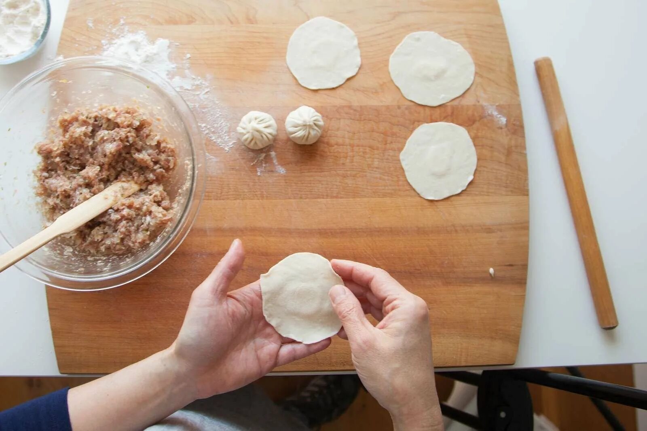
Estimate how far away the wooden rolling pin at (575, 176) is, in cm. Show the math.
Endpoints: (541, 58), (610, 329)
Actual span ~ 32.7 cm
Span in the image = sqrt((610 - 541)**2 + (329 - 58)**2) = 280 px
Focal length ~ 540 px
Distance from the camera = focal length * actual span / span in the image = 540 * 32.7 / 280 = 63.1 cm
